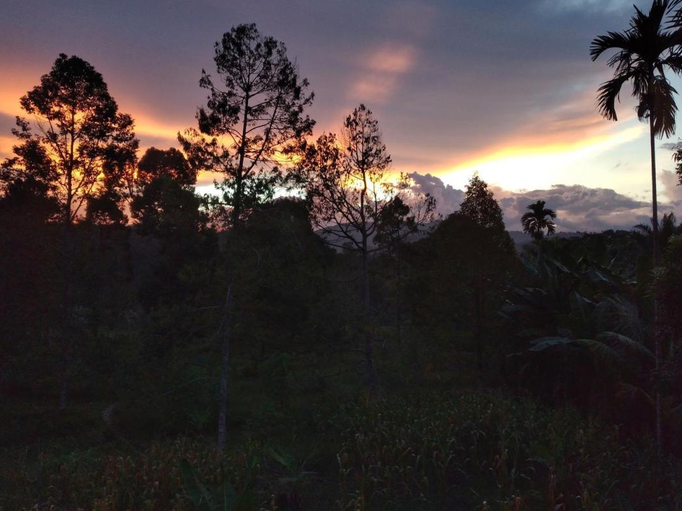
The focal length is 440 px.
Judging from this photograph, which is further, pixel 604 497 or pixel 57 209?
pixel 57 209

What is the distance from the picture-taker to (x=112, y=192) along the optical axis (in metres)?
23.9

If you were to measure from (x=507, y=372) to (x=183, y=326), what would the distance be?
1407cm

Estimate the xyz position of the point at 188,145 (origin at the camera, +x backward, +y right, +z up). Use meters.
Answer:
(-16.60, -5.67, 4.09)

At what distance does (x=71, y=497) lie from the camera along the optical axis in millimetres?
7506

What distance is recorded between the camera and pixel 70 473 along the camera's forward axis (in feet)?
28.4

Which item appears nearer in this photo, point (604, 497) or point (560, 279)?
point (604, 497)

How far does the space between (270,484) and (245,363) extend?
77.1ft

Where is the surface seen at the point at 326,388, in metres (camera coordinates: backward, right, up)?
(-20.20, -0.65, -6.01)

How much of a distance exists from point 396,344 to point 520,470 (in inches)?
461

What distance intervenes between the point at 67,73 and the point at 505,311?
75.5ft

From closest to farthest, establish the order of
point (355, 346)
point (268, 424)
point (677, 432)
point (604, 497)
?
1. point (604, 497)
2. point (677, 432)
3. point (268, 424)
4. point (355, 346)

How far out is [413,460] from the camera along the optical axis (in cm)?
912

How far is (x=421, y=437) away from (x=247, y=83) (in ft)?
45.7

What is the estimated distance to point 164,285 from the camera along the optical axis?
105 feet

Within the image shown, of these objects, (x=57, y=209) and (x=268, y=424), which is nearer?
(x=268, y=424)

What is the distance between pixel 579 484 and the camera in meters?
8.01

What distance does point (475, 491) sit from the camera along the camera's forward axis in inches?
325

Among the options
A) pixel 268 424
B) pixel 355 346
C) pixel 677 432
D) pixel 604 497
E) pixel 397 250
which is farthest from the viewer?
pixel 397 250

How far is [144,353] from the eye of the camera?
59.7 ft

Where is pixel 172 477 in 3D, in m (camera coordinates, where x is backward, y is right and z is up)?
(-8.03, -3.01, -3.97)

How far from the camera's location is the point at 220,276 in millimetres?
16161

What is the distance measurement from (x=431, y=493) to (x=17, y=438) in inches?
670
